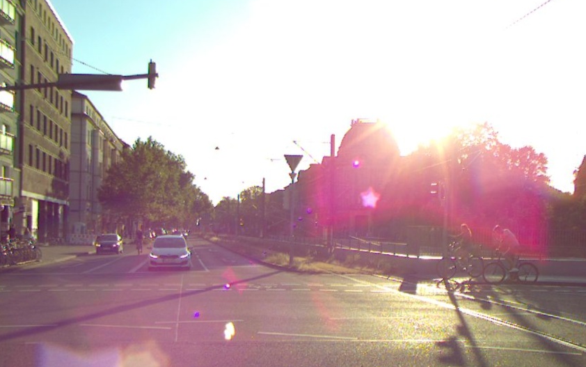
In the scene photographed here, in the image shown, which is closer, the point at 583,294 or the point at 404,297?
the point at 404,297

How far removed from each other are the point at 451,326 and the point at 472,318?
3.83 feet

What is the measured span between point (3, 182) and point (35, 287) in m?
29.0

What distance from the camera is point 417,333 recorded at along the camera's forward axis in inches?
399

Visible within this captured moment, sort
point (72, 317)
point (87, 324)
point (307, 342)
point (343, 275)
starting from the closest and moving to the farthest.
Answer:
1. point (307, 342)
2. point (87, 324)
3. point (72, 317)
4. point (343, 275)

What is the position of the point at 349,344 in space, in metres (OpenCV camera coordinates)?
(0.73, 2.02, 8.89)

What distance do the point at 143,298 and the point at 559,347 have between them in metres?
8.62

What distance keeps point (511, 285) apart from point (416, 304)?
610 cm

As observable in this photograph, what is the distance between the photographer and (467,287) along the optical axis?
1911 cm

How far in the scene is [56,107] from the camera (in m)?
65.3

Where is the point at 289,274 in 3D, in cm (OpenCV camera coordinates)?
(-11, 304, 2382)

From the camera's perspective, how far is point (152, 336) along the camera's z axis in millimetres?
9158

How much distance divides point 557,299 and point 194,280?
33.3 feet

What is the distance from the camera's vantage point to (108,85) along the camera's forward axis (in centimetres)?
2226

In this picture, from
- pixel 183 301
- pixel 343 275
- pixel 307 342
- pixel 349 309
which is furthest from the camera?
pixel 343 275

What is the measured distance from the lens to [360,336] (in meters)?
9.65

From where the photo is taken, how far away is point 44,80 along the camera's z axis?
22.0 m

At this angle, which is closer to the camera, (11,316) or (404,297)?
(11,316)

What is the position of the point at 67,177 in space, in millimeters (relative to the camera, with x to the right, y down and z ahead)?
(-23648, -612, 72092)

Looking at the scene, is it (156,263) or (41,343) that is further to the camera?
(156,263)

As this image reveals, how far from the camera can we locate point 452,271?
81.8 ft

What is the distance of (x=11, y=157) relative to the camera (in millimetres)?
49294

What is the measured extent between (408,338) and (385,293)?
283 inches
